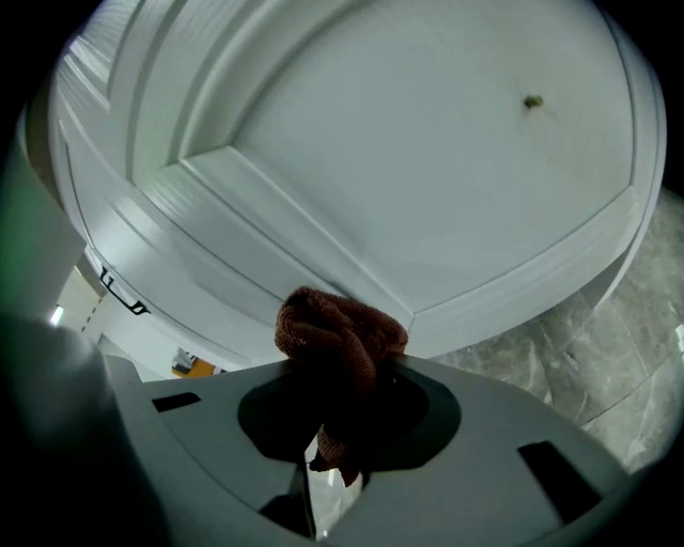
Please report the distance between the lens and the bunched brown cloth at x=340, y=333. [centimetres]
Around 8.4 cm

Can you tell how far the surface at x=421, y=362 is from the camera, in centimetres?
Around 7.4 cm

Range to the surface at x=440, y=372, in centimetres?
Around 6.3 cm

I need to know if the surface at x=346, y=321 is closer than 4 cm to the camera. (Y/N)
N

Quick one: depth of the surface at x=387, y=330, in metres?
Around 0.092 m

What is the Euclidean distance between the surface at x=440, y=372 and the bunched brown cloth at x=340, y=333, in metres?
Around 0.054 m

